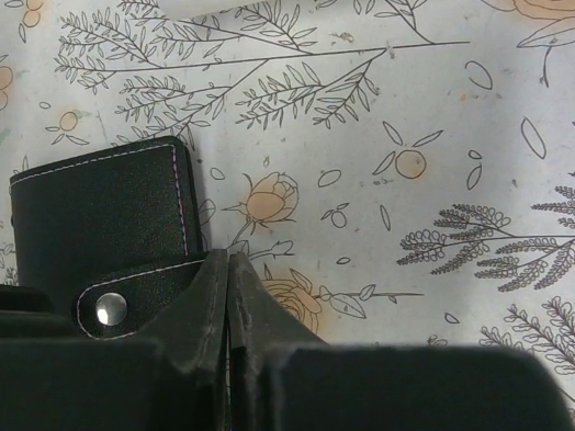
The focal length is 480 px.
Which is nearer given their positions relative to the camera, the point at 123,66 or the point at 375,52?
the point at 375,52

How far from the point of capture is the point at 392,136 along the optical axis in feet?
0.51

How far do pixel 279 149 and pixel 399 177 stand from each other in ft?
0.13

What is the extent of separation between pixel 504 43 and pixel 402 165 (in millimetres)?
47

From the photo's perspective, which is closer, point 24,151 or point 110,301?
point 110,301

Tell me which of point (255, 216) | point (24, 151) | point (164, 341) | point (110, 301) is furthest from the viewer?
point (24, 151)

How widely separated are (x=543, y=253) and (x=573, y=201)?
1.7 centimetres

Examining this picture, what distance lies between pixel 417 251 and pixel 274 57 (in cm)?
8.1

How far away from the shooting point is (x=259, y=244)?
163 millimetres

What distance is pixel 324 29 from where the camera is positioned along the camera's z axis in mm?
162

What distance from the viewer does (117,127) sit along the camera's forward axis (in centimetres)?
17.7

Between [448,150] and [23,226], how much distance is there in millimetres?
147

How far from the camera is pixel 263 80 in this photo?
0.543ft

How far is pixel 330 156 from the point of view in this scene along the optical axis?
0.523 ft

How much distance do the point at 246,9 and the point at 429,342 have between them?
0.419 feet

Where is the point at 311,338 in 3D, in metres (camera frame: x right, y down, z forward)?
(0.004, 0.021, 0.084)

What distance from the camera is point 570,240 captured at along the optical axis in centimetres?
14.4

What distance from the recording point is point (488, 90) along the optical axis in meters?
0.15

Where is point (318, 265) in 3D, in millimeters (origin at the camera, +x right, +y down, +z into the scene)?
(10, 16, 158)

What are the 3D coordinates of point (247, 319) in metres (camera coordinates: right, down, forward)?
(-0.008, 0.020, 0.091)

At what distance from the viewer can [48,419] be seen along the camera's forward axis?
2.9cm

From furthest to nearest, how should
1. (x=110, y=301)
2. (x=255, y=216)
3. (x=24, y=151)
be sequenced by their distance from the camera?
(x=24, y=151) > (x=255, y=216) > (x=110, y=301)
